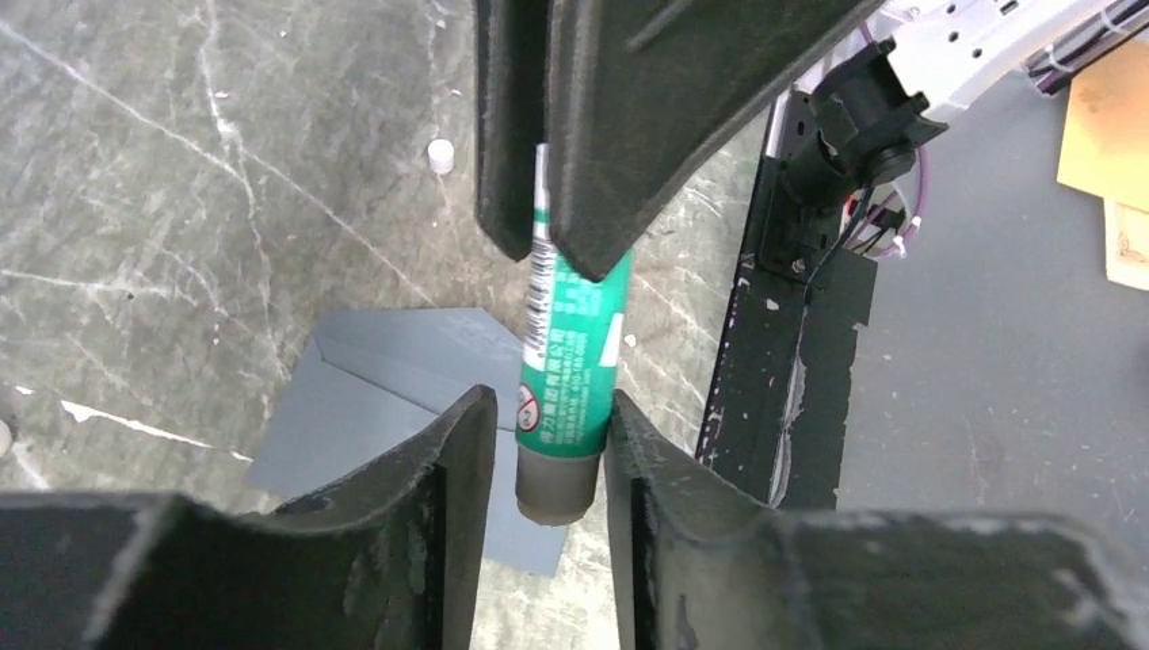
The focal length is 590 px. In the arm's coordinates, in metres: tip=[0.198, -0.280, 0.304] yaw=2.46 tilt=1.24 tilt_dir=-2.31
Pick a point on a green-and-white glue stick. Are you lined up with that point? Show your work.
Green-and-white glue stick: pixel (576, 308)
Where the gripper would land if lowered vertically: (549, 397)
Gap right in the image ~ 0.000 m
Gap up in the image ~ 0.009 m
Image right, in the arm's axes = (cos(yaw), sin(yaw)) = (cos(2.46), sin(2.46)) = (-0.777, 0.630)
Image up, in the arm's axes = (-sin(yaw), cos(yaw)) = (-0.630, -0.777)
Move = gap right * image right + gap up * image up = 0.000 * (-0.777, 0.630) + 0.009 * (-0.630, -0.777) = (-0.006, -0.007) m
Target = tip + move = (0.198, -0.280) + (-0.006, -0.007) = (0.192, -0.287) m
Length of the move = sqrt((-0.006)**2 + (-0.007)**2) = 0.009 m
Lined up (within 0.02 m)? 0.009 < 0.02, so yes
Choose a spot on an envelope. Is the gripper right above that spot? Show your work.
Envelope: pixel (393, 362)
Where the gripper would land if lowered vertically: (549, 397)
Gap right in the image ~ -0.080 m
Gap up in the image ~ 0.087 m
Image right, in the arm's axes = (cos(yaw), sin(yaw)) = (cos(2.46), sin(2.46)) = (-0.777, 0.630)
Image up, in the arm's axes = (-sin(yaw), cos(yaw)) = (-0.630, -0.777)
Move = gap right * image right + gap up * image up = -0.080 * (-0.777, 0.630) + 0.087 * (-0.630, -0.777) = (0.007, -0.118) m
Target = tip + move = (0.198, -0.280) + (0.007, -0.118) = (0.205, -0.398) m
Length of the move = sqrt(0.007**2 + (-0.118)**2) = 0.118 m
Lined up (within 0.02 m)? 0.118 >= 0.02, so no
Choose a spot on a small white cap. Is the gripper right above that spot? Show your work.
Small white cap: pixel (441, 149)
Where the gripper would land if lowered vertically: (549, 397)
Gap right in the image ~ -0.060 m
Gap up in the image ~ 0.258 m
Image right, in the arm's axes = (cos(yaw), sin(yaw)) = (cos(2.46), sin(2.46)) = (-0.777, 0.630)
Image up, in the arm's axes = (-sin(yaw), cos(yaw)) = (-0.630, -0.777)
Move = gap right * image right + gap up * image up = -0.060 * (-0.777, 0.630) + 0.258 * (-0.630, -0.777) = (-0.116, -0.238) m
Target = tip + move = (0.198, -0.280) + (-0.116, -0.238) = (0.082, -0.518) m
Length of the move = sqrt((-0.116)**2 + (-0.238)**2) = 0.265 m
Lined up (within 0.02 m)? 0.265 >= 0.02, so no
